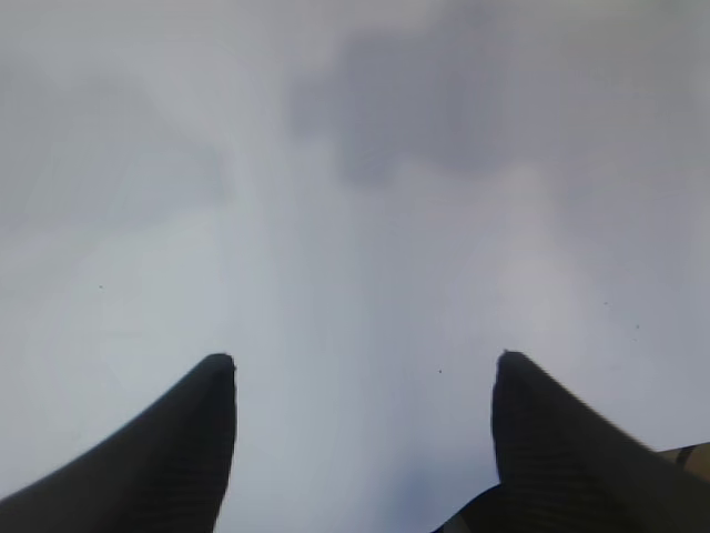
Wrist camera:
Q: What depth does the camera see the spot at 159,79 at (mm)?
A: 237 millimeters
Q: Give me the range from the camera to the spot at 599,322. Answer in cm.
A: 27.8 centimeters
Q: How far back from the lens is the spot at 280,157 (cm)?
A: 24.8 centimeters
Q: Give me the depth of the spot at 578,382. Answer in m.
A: 0.280 meters
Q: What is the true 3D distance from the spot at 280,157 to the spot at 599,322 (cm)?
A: 17.9 centimeters
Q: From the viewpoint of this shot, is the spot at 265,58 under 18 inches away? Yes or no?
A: yes
